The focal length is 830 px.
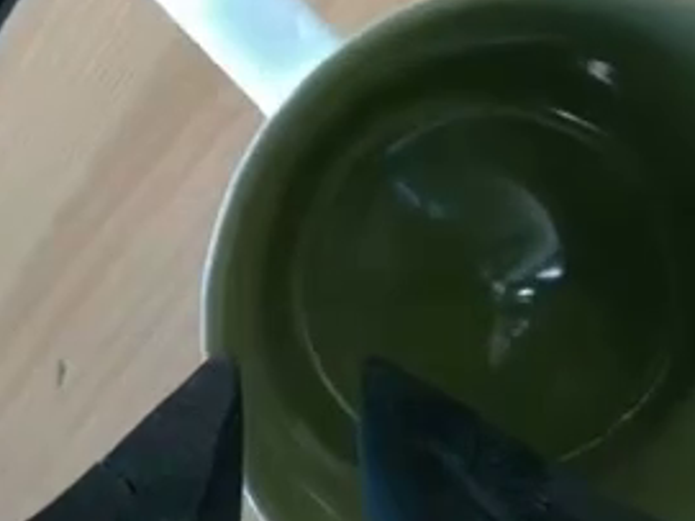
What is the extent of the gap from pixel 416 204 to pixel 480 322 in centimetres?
2.5

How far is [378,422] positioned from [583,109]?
8.2 cm

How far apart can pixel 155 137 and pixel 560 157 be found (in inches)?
3.97

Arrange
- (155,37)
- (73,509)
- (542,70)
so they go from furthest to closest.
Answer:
1. (155,37)
2. (542,70)
3. (73,509)

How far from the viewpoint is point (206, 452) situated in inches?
2.98

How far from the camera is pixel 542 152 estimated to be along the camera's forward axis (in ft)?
0.514

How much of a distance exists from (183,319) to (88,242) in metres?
0.032

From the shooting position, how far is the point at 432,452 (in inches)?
3.10

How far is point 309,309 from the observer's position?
15.4cm

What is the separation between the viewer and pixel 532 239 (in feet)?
0.526

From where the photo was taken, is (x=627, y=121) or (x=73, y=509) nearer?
(x=73, y=509)

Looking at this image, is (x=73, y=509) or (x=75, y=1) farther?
(x=75, y=1)

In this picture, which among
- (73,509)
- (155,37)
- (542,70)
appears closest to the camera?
(73,509)

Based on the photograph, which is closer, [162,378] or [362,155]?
[362,155]

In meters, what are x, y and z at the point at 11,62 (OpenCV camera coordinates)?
(-0.088, -0.052, 0.207)

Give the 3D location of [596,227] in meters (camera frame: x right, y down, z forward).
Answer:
(0.044, -0.006, 0.159)

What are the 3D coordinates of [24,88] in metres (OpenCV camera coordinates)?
(-0.085, -0.045, 0.207)

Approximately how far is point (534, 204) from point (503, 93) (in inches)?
0.85

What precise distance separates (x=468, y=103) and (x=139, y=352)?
0.107 metres

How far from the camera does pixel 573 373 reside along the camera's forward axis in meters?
0.161

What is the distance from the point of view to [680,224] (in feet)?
0.501

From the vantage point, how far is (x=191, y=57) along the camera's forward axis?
0.672 feet

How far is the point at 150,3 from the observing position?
0.205 meters
